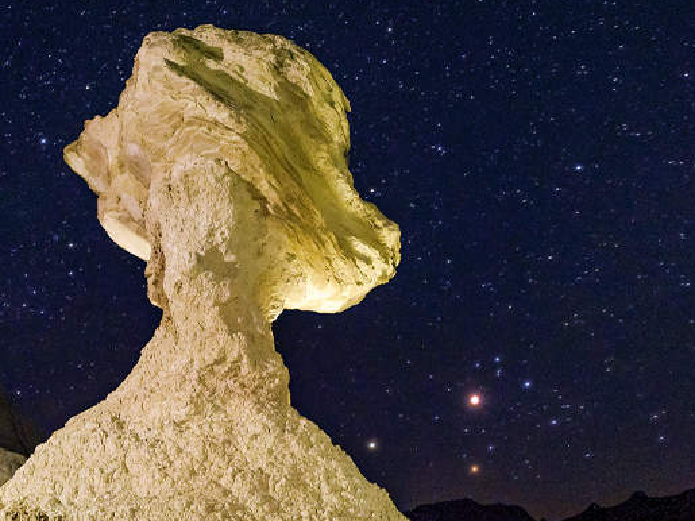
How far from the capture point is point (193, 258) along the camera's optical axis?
20.9 feet

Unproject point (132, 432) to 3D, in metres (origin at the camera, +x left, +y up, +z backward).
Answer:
(1.52, -1.21, -5.89)

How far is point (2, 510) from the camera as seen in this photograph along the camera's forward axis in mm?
5492

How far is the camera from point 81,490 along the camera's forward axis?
560 centimetres

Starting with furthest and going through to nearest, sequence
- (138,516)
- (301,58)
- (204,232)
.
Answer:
(301,58)
(204,232)
(138,516)

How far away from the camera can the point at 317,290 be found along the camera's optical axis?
7.35 meters

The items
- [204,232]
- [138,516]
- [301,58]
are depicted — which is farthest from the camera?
[301,58]

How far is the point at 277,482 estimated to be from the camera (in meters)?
5.71

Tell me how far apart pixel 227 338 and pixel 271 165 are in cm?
145

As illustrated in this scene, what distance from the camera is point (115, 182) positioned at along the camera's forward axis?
7776 millimetres

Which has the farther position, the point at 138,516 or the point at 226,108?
the point at 226,108

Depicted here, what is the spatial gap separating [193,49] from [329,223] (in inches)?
74.4

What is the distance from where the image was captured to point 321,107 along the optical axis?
304 inches

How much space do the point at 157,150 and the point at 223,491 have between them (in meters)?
2.95

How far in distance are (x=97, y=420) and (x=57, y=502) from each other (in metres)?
0.70

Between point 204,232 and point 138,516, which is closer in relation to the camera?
point 138,516

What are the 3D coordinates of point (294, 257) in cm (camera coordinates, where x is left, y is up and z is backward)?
(45, 3, -691)

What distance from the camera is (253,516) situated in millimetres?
5442

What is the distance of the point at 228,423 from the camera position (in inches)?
236

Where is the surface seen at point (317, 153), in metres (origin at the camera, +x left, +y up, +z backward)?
(0.28, 0.97, -7.64)

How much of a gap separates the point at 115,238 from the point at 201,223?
1.97 metres

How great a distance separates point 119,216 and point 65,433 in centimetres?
242

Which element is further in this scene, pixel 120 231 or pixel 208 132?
pixel 120 231
